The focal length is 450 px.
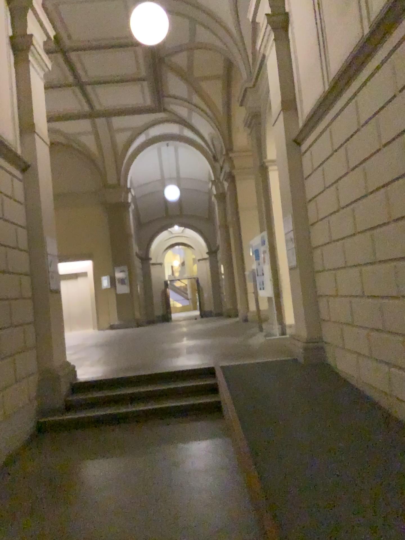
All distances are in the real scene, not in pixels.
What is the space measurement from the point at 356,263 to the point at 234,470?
213 cm

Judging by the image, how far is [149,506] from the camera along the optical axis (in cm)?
287

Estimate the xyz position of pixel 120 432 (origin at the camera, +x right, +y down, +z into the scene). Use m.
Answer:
(-0.80, 1.66, 4.44)

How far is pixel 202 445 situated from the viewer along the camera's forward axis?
3.84 metres

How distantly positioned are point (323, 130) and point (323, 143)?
129 millimetres

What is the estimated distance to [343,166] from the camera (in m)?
4.23

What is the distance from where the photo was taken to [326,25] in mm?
4398

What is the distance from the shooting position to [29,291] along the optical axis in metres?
4.95

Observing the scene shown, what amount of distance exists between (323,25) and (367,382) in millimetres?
3482

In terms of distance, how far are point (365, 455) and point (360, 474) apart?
0.80 ft

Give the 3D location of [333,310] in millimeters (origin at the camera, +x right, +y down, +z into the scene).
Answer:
(1458, 509, 4988)

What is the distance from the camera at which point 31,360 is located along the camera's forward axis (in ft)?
15.8

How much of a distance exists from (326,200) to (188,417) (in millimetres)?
2718

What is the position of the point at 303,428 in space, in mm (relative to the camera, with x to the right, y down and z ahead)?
(776, 1246, 3420)

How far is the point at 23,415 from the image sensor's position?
443 cm

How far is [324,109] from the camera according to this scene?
182 inches

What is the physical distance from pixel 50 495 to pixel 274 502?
1.62 metres

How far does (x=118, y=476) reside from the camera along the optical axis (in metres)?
3.37
